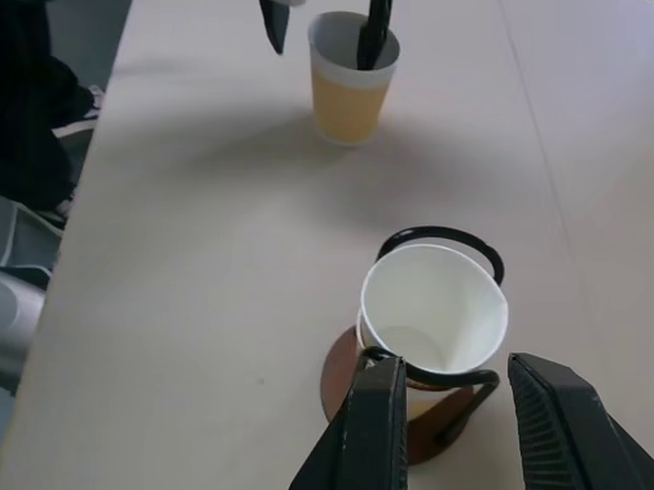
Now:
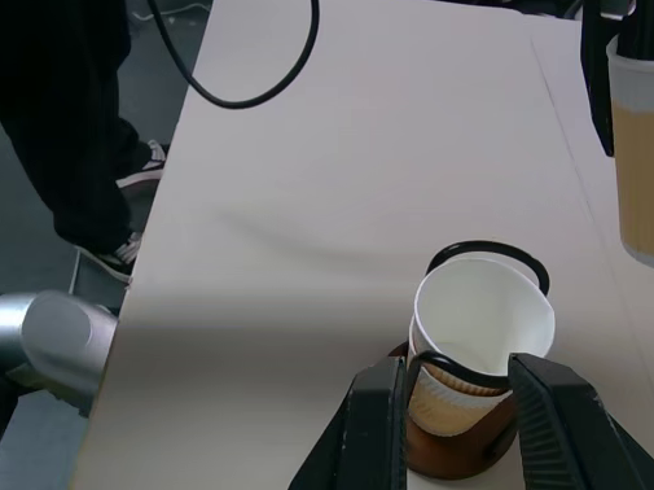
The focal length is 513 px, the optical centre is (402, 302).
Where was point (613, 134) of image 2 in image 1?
moved
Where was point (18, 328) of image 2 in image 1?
out of view
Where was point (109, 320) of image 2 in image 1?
[37, 296]
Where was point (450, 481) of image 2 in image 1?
hidden
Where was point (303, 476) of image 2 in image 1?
on the gripper
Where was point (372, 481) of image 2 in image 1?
on the gripper
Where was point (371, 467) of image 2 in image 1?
on the gripper
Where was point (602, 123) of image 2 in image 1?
moved
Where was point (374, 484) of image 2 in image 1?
on the gripper
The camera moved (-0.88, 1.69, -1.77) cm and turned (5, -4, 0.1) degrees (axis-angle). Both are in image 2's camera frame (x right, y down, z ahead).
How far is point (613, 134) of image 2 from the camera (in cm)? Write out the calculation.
Same point in image 1: it moved, so can't triangulate
Depth by eye ≈ 21.8 cm
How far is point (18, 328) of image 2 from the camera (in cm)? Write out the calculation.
Same point in image 1: out of view, so can't triangulate
Depth by eye ≈ 38.6 cm
